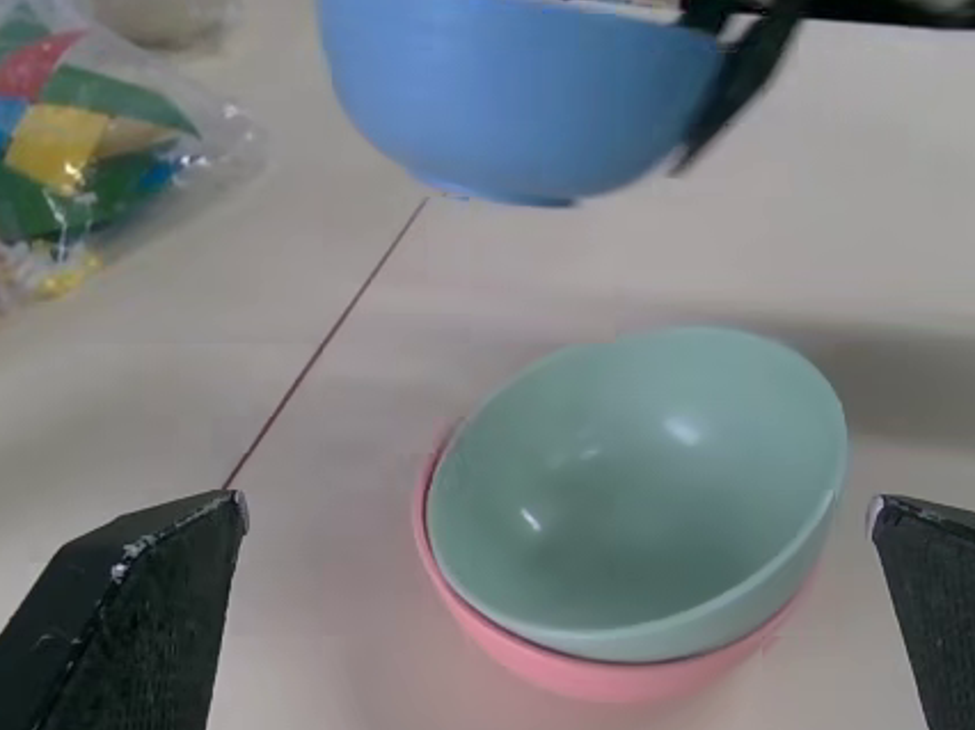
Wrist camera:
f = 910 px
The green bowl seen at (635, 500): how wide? That'd be about 11.9 centimeters.
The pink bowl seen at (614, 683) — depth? Looks like 23.5 centimeters.
